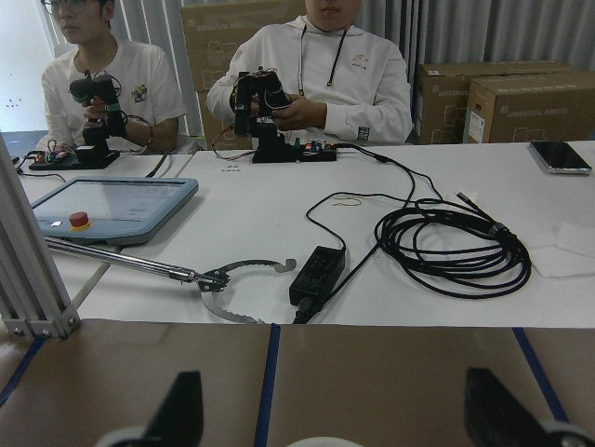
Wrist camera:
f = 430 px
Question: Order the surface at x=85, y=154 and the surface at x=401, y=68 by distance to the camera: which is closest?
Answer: The nearer one is the surface at x=85, y=154.

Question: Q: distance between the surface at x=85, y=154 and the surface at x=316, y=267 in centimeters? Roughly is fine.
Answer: Straight line: 73 cm.

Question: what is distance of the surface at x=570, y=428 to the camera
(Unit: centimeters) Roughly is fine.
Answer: It's 33 cm away.

